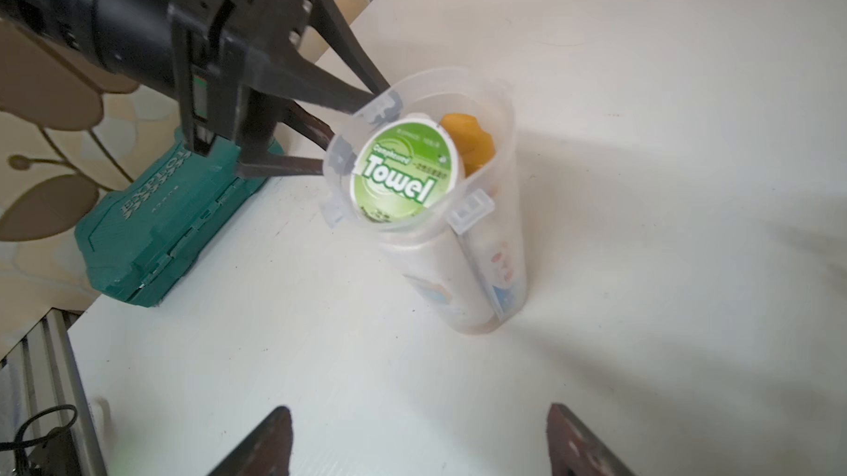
TCP to the green case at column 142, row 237 along tool axis: 25.1cm
